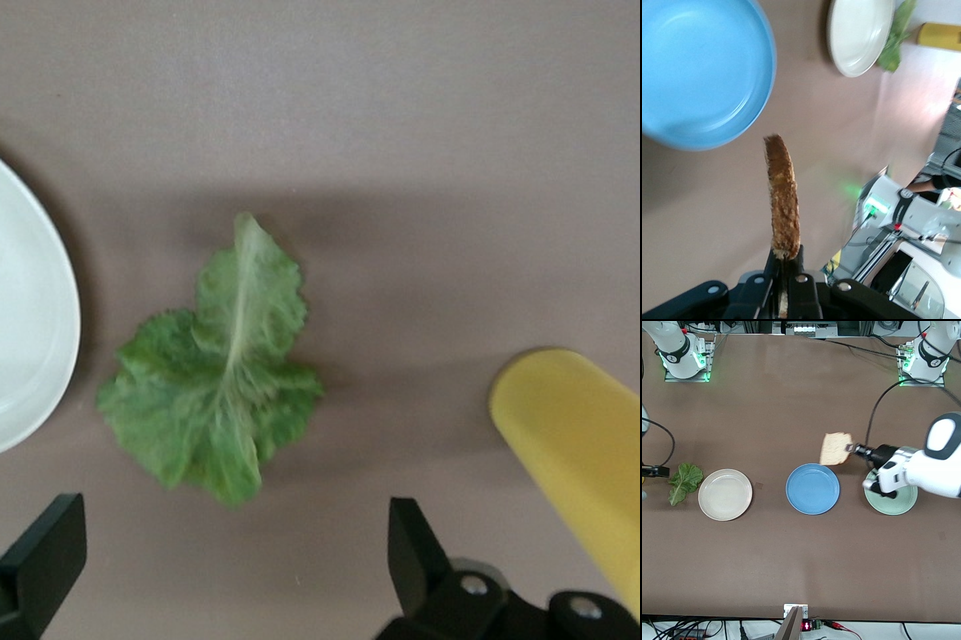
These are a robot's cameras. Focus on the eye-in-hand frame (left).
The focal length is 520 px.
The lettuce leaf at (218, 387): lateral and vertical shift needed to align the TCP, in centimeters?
left 2.1, up 0.8
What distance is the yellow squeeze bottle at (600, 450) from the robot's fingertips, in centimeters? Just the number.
15.2
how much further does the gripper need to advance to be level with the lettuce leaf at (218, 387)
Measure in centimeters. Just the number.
12.9
